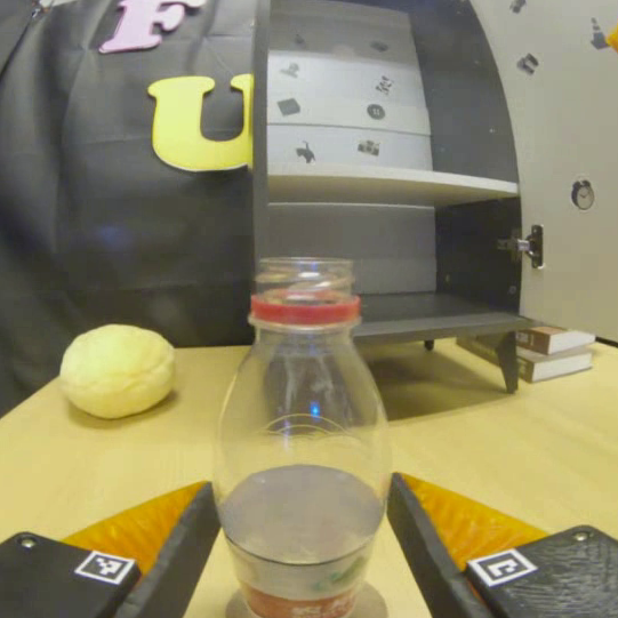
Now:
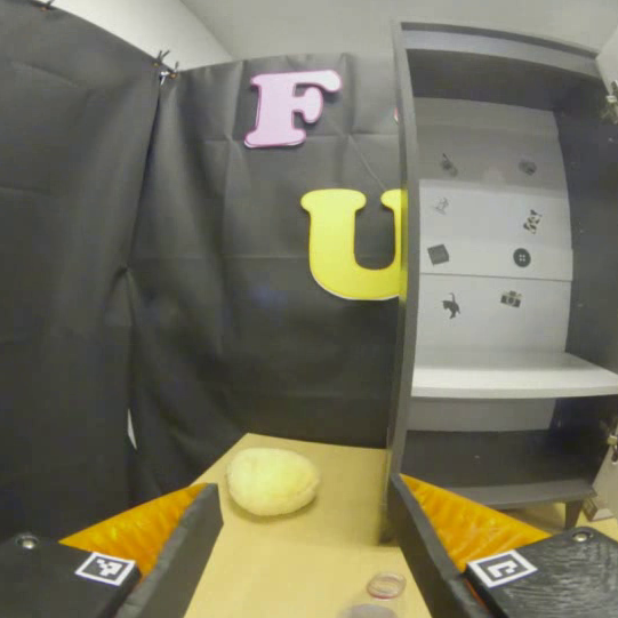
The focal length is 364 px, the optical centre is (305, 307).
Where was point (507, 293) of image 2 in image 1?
[364, 142]
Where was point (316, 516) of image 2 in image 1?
[180, 412]
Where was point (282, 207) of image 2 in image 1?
[129, 98]
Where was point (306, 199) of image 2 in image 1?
[154, 86]
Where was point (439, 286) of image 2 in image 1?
[290, 135]
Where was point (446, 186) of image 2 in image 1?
[296, 56]
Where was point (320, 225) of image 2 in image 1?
[166, 107]
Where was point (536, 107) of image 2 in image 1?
[390, 8]
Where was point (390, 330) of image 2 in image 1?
[240, 202]
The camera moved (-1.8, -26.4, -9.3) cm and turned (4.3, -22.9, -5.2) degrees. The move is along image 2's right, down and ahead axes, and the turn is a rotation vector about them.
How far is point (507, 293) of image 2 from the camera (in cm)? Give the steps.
Match in image 1: (364, 142)
Lens distortion: too large to triangulate
Estimated depth ≈ 67.7 cm
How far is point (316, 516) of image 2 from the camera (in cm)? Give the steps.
Match in image 1: (180, 412)
Lens distortion: too large to triangulate
Estimated depth ≈ 60.3 cm
